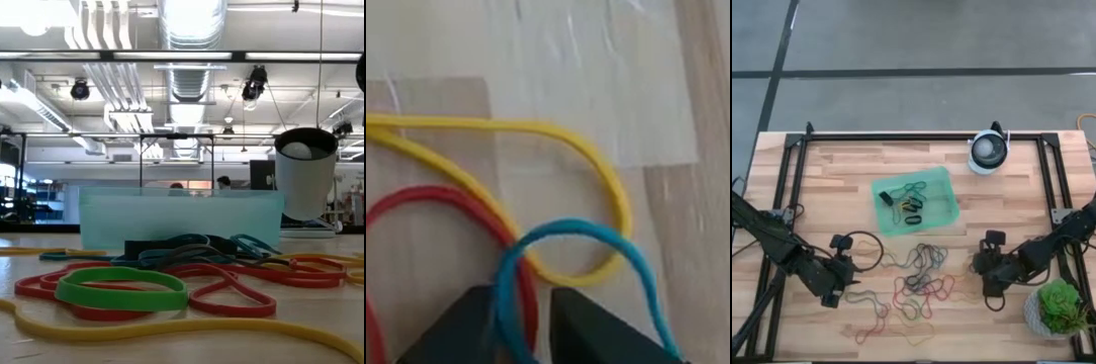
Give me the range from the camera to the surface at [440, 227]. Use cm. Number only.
11.0
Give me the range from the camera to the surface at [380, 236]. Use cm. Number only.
10.6
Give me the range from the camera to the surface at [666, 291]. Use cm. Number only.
12.2
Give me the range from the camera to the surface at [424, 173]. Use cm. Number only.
11.1
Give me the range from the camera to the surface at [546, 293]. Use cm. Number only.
11.4
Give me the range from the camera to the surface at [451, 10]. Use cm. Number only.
11.9
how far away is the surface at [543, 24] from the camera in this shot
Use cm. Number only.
12.5
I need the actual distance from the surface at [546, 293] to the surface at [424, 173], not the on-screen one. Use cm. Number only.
3.3
